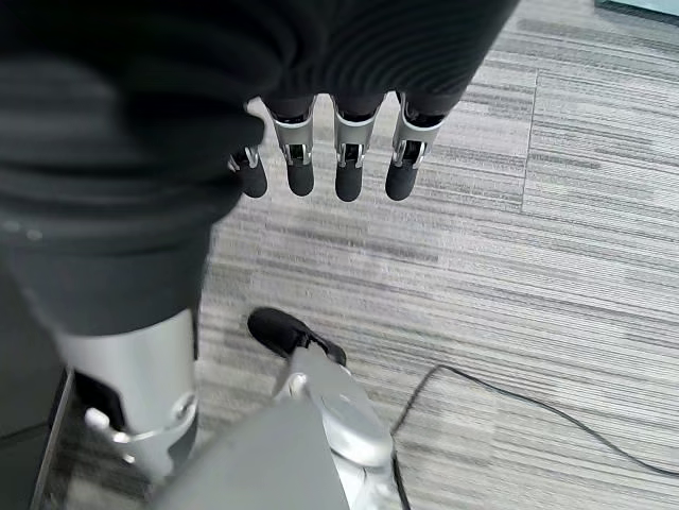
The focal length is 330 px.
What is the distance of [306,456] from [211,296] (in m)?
0.512

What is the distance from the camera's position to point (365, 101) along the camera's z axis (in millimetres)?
123

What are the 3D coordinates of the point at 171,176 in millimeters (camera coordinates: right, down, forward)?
(-28, -18, 62)

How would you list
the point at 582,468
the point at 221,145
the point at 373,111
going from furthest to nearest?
the point at 582,468 → the point at 373,111 → the point at 221,145

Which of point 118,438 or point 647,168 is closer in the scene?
point 118,438

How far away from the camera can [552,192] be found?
605 millimetres

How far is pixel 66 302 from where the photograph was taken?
0.063 m

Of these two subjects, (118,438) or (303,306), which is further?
(303,306)

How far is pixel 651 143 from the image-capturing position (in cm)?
60.7

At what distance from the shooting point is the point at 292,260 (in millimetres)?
614

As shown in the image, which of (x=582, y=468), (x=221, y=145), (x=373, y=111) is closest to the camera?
(x=221, y=145)

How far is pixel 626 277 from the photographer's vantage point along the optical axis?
573mm

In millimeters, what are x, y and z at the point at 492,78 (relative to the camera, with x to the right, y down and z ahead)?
(326, -375, 649)

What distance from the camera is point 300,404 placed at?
217 millimetres

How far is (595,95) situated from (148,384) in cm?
85.9

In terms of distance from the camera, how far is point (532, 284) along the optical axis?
58.1cm

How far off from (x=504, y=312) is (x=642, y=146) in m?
0.408

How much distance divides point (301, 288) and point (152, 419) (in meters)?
0.519

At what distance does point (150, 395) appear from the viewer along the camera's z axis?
8.0 cm

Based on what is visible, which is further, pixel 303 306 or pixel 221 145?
pixel 303 306

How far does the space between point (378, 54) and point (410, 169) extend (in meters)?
0.087

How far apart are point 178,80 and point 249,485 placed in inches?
4.46

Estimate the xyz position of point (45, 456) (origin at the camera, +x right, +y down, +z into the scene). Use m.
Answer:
(-0.300, 0.198, 0.356)
